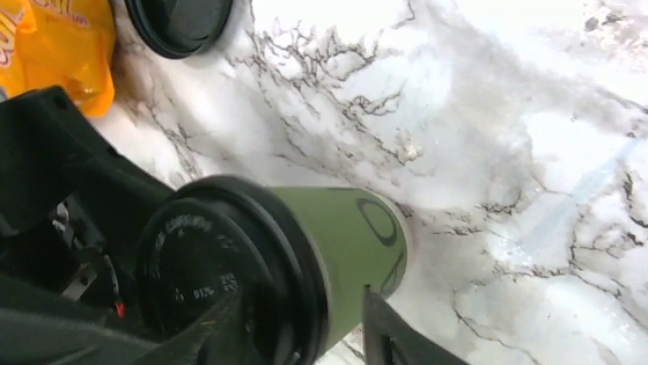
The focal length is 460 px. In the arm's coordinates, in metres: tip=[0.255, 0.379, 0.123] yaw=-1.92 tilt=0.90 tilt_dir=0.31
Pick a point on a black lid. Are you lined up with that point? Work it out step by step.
Black lid: at (178, 0)
Spot straight below the gripper: (304, 301)
Error right in the picture: about -0.183 m
Error up in the picture: about 0.148 m
Picture right, in the arm's axes = (cos(yaw), sin(yaw)) = (cos(-1.92), sin(-1.92)) = (-0.342, -0.940)
Picture up, in the arm's axes = (-sin(yaw), cos(yaw)) = (0.940, -0.342)
Move = error right * picture right + error up * picture up = -0.183 * (-0.342, -0.940) + 0.148 * (0.940, -0.342) = (0.202, 0.121) m
Target = tip + move = (0.255, 0.379) + (0.202, 0.121) = (0.457, 0.500) m
Length of the move = sqrt(0.202^2 + 0.121^2) = 0.235 m
Lined up (within 0.02 m)? 0.235 >= 0.02, so no
